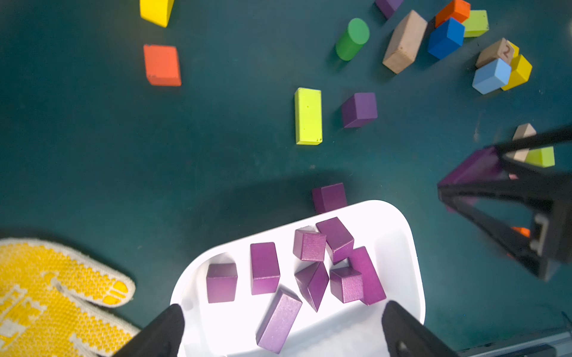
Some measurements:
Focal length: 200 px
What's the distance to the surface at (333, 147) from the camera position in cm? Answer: 26.4cm
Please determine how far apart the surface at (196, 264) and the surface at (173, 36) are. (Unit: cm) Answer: 22.5cm
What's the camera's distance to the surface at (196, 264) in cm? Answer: 16.3cm
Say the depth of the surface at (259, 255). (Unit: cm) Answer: 22.2cm
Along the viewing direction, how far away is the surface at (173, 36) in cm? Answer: 21.7cm
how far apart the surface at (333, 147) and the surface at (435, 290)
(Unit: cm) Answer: 26.1cm
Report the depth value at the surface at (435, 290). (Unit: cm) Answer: 30.6cm
